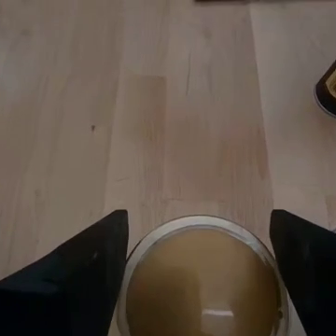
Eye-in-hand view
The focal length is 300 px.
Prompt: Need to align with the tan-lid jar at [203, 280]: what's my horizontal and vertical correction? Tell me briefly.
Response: 0.0 centimeters right and 1.4 centimeters down, then it's aligned.

